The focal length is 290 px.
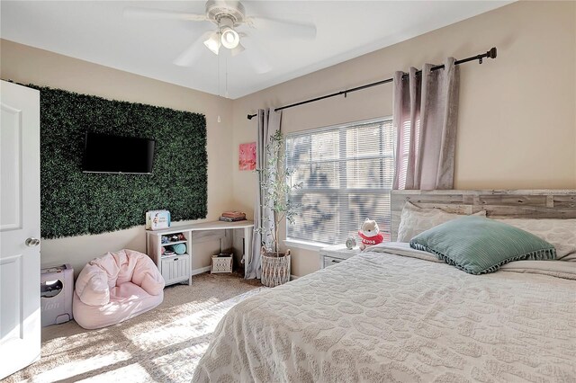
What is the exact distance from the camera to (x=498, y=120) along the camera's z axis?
7.55 ft

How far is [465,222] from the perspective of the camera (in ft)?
6.39

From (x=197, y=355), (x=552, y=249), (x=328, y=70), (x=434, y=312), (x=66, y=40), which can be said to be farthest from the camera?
(x=328, y=70)

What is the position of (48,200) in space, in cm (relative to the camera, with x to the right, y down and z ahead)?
(-239, 9, 287)

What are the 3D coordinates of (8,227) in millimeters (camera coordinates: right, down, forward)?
(-1898, 241, 1953)

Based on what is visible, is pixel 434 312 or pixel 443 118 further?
pixel 443 118

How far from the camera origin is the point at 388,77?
2.91 m

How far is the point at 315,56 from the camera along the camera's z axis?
3113 millimetres

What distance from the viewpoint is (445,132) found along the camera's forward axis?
8.05 feet

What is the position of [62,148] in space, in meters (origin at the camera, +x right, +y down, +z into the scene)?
(-2.33, -0.44, 2.97)

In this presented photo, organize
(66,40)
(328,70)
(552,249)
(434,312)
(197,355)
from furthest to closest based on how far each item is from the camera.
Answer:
1. (328,70)
2. (66,40)
3. (197,355)
4. (552,249)
5. (434,312)

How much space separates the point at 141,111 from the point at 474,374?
3948 millimetres

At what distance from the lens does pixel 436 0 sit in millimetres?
2209

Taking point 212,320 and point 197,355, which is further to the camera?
point 212,320

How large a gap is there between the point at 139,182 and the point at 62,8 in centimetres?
188

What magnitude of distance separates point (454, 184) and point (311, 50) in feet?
6.28

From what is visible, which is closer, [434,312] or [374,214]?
[434,312]

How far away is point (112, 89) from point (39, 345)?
8.73 feet

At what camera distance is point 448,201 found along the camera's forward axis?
2414 mm

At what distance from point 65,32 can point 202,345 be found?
300 centimetres

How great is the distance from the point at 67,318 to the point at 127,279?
0.59 m

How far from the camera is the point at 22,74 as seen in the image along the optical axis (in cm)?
278

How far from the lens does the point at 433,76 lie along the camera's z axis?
2.57 meters
